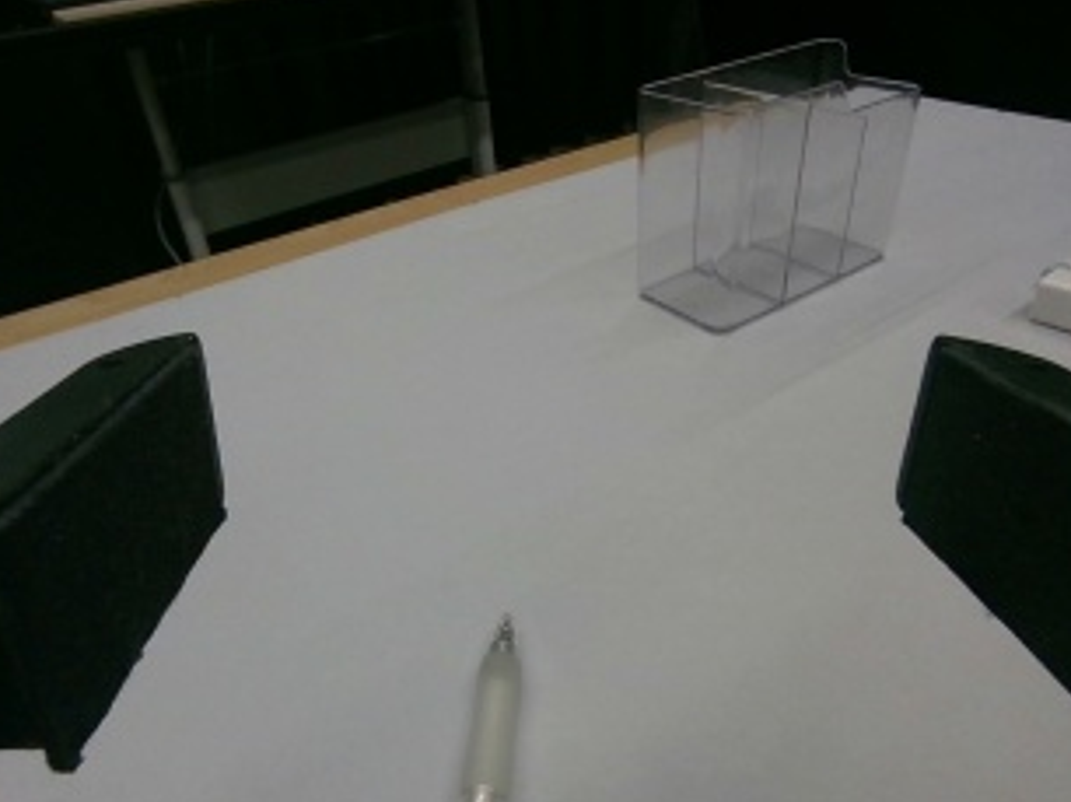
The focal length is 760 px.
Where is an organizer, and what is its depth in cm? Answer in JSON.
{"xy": [771, 131], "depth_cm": 31.4}
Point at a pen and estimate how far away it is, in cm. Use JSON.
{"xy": [498, 677], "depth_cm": 21.0}
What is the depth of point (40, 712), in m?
0.06
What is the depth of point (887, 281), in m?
0.38
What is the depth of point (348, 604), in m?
0.24
